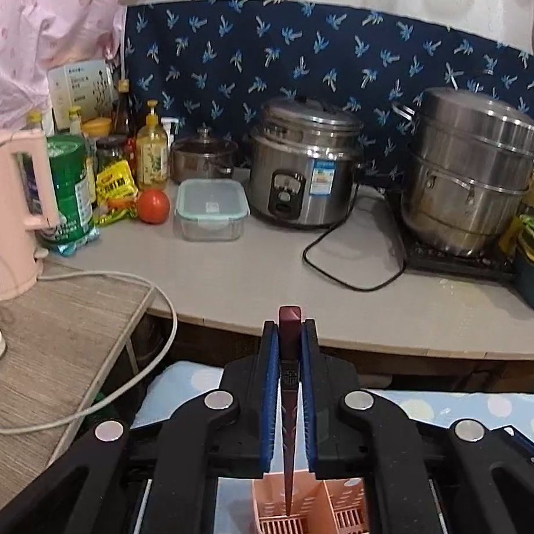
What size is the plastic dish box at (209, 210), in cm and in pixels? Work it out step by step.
Actual size ~ 15.0 cm
Opposite edges: (175, 210), (249, 210)
Size in pixels = 249 - 175 = 74 px
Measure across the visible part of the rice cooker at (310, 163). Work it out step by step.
Actual size ~ 23.7 cm
Opposite edges: (252, 159), (359, 167)
Size in pixels = sqrt((359 - 252)**2 + (167 - 159)**2) = 107 px
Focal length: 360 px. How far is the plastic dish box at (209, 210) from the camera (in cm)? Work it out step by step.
Depth = focal length * actual size / size in pixels = 360 * 15.0 / 74 = 73.0 cm
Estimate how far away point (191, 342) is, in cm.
60.8
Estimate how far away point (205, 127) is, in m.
0.952
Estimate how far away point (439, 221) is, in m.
0.682
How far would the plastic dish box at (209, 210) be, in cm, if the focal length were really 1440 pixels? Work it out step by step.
Depth = focal length * actual size / size in pixels = 1440 * 15.0 / 74 = 291.9 cm
